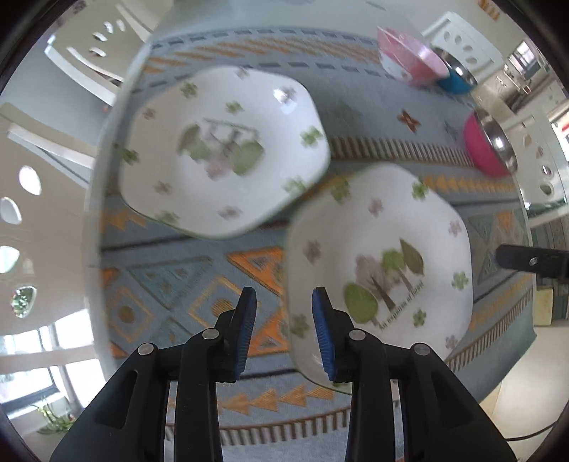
Prompt: Judging by depth only, is the spot at pixel (410, 319) nearer to the viewer than the spot at pixel (295, 49)?
Response: yes

Prompt: i need the depth for the tablecloth seen at (178, 277)
Answer in a sentence.
Response: From where the picture was taken, the tablecloth seen at (178, 277) is about 173mm away.

Prompt: Kindly provide the distance between the spot at pixel (371, 305) and the tablecloth seen at (178, 277). Answer in a sentence.
Response: A string stretched from the spot at pixel (371, 305) to the tablecloth seen at (178, 277) would measure 167mm.

Prompt: How far back from the lens is the spot at pixel (359, 292)? Answer in a sentence.
Response: The camera sees the spot at pixel (359, 292) at a depth of 170mm.

Prompt: I'm trying to figure out if the spot at pixel (371, 305) or the spot at pixel (281, 104) is closer to the camera. Which? Answer in a sentence.
Response: Comparing the spot at pixel (371, 305) and the spot at pixel (281, 104), the smaller distance from the camera belongs to the spot at pixel (371, 305).

Prompt: Compute the depth of the spot at pixel (157, 277) in camera coordinates. Answer in a sentence.
Response: The distance between the camera and the spot at pixel (157, 277) comes out to 170mm.

Prompt: So how far is the spot at pixel (295, 49) from the spot at pixel (410, 319)? Answer in a sentence.
Response: The straight-line distance between the spot at pixel (295, 49) and the spot at pixel (410, 319) is 387mm.

